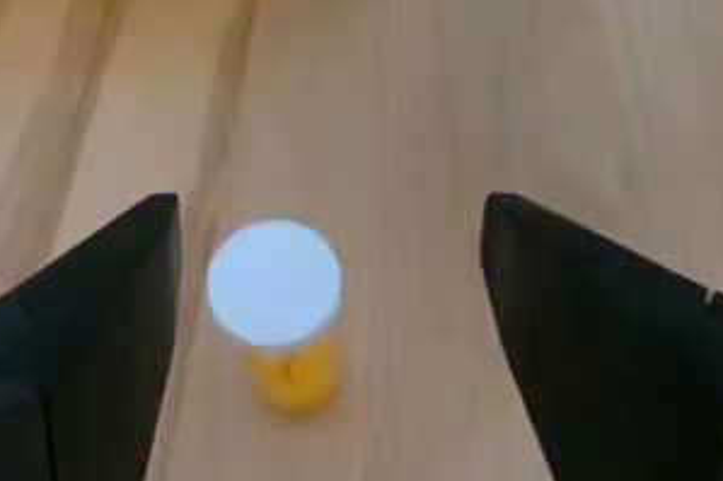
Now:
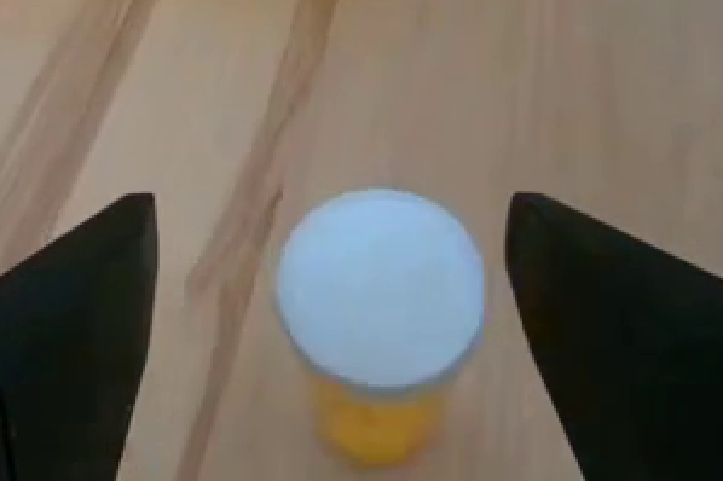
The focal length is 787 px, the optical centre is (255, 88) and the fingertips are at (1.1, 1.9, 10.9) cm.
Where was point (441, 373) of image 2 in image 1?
[329, 325]
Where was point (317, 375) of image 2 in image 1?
[246, 345]
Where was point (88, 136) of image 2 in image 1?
[62, 195]
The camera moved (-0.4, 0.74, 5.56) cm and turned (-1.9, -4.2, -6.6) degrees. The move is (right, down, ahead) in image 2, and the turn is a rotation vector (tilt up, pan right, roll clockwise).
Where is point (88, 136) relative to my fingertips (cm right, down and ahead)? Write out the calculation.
Match in image 1: (62, 195)
Lens distortion: small
With the camera's turn undone = (62, 195) rotated by (1.9, 4.2, 6.6) degrees = (113, 148)
Disparity in x = 113 − 88 = 25 px
Pixels from centre = 113 − 255 = -142 px
Depth = (focal length × move right − pixels from centre × move ahead) ÷ disparity = (787 × (-0.4) − (-142) × 5.56) ÷ 25 = (-314.8 − (-789.52)) ÷ 25 = 474.72 ÷ 25 = 19.0 cm
Right of the camera = (x − centre x) × depth ÷ focal length = (88 − 255) × 19.0 ÷ 787 = -4.0 cm
Down from the camera = (y − centre y) × depth ÷ focal length = (136 − 88) × 19.0 ÷ 787 = 1.2 cm
Offset = (right, down, depth) − fingertips = (-4.0, 1.2, 19.0) − (1.1, 1.9, 10.9) = (-5.1, -0.7, 8.1) cm
Between the fingers? no
